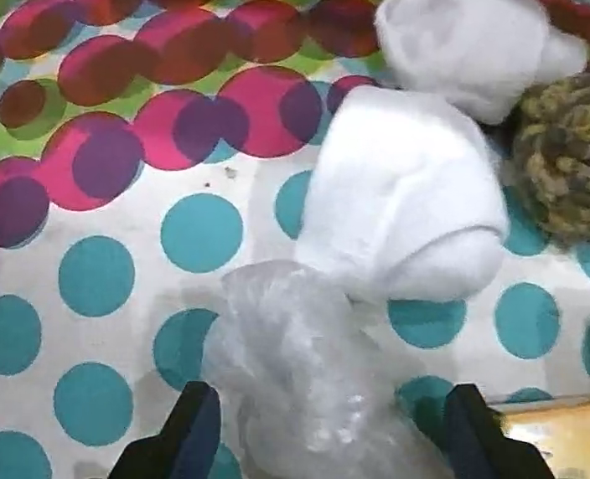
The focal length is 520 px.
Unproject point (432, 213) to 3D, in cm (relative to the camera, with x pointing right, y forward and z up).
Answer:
(3.0, 11.1, 0.6)

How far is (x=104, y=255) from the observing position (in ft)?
0.483

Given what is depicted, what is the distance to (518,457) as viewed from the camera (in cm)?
8.2

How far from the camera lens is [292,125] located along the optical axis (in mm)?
163

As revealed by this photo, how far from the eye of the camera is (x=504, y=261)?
0.156 m

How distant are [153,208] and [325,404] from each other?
80 millimetres

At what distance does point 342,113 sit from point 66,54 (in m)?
0.109

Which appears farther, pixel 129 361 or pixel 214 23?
pixel 214 23

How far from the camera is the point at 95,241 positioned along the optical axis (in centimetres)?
14.8

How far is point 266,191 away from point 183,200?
2.5 centimetres

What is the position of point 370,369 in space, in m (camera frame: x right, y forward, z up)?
(0.017, 0.114, -0.030)

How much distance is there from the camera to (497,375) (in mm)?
145

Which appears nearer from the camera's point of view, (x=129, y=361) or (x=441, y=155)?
(x=441, y=155)

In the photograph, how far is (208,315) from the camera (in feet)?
0.475

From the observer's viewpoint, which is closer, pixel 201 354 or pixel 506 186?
pixel 201 354

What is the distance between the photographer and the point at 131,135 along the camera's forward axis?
0.158 meters

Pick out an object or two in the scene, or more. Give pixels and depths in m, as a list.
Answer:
- dotted cloth [88,280]: 0.145 m
- crumpled plastic wad [314,398]: 0.110 m

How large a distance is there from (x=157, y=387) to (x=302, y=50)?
120 millimetres
